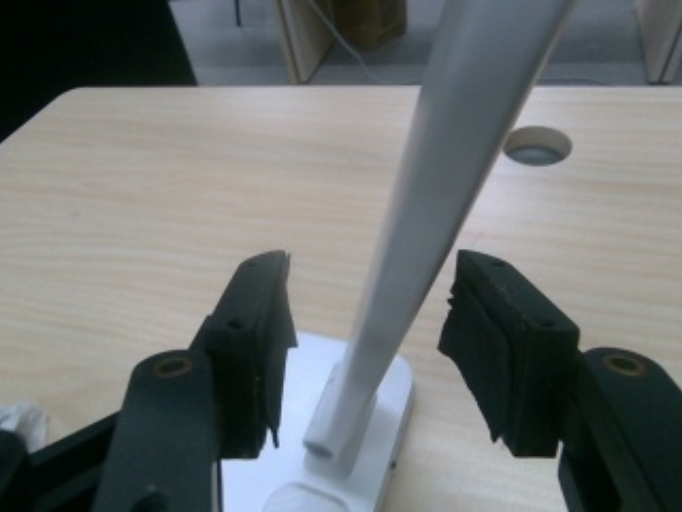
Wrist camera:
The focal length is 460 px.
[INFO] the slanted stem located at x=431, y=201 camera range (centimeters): 6.9
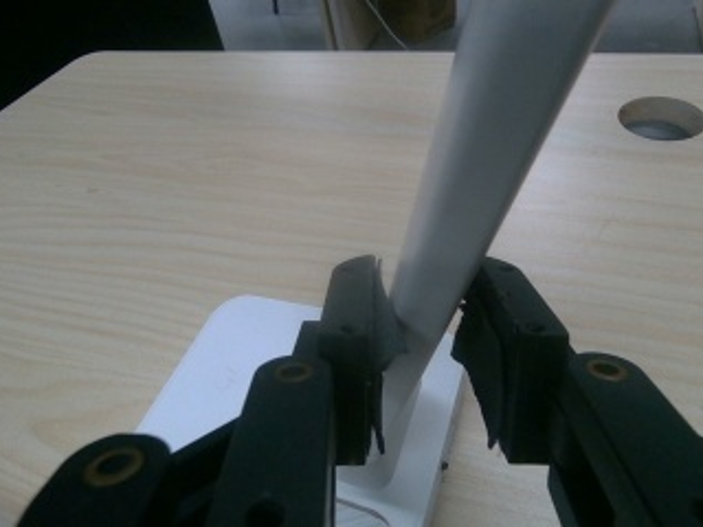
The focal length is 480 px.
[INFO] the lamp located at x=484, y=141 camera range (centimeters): 6.1
